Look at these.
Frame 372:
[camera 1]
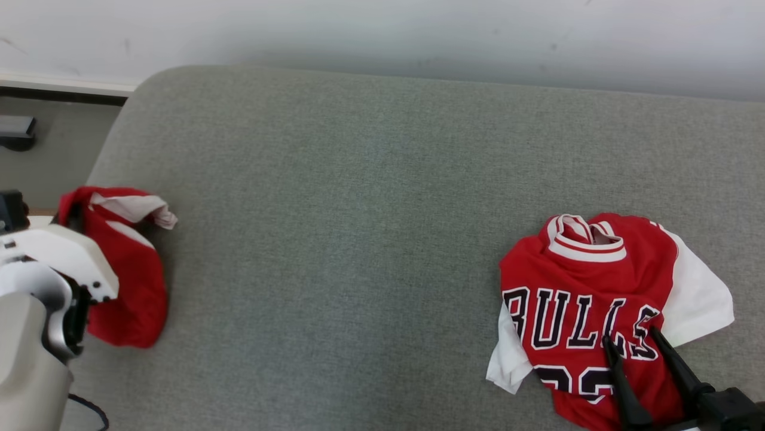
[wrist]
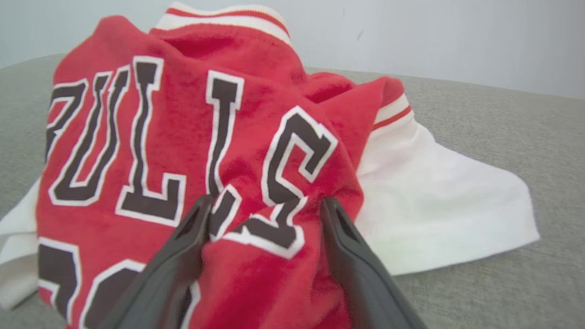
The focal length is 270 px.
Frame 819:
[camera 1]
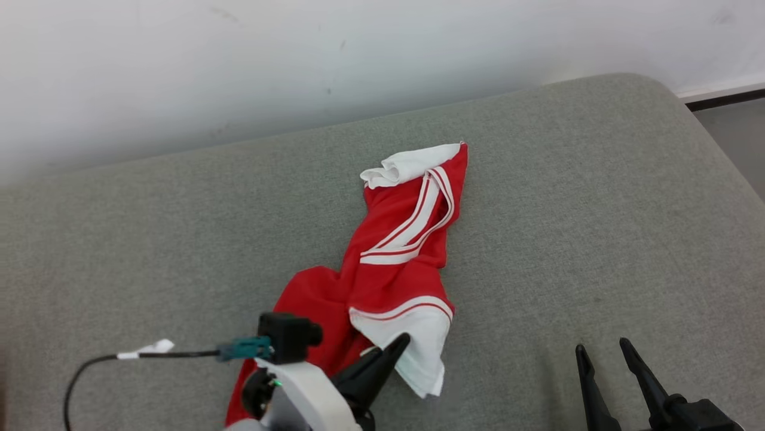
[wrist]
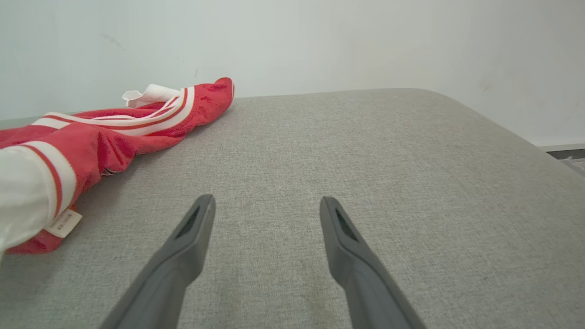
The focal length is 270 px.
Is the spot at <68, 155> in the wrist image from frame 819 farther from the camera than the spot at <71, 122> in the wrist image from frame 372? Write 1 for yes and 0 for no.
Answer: 1
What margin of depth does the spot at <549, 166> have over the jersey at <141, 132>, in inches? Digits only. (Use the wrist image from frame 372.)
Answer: 3.0
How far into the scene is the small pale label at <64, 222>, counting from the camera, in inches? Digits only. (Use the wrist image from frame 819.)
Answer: 6.8
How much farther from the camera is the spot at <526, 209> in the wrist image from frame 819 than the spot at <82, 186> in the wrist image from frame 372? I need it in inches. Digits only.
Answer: 4.9
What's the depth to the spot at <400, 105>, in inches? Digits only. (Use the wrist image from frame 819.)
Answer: 15.2
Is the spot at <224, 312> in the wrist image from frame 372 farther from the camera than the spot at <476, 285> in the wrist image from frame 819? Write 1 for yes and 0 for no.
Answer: 0
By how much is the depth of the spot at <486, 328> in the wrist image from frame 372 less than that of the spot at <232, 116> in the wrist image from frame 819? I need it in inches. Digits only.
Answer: 9.2
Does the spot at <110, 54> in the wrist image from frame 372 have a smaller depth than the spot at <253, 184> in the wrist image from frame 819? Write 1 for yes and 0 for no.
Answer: 1
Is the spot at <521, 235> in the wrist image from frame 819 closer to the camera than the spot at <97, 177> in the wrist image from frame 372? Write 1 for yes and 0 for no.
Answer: 0
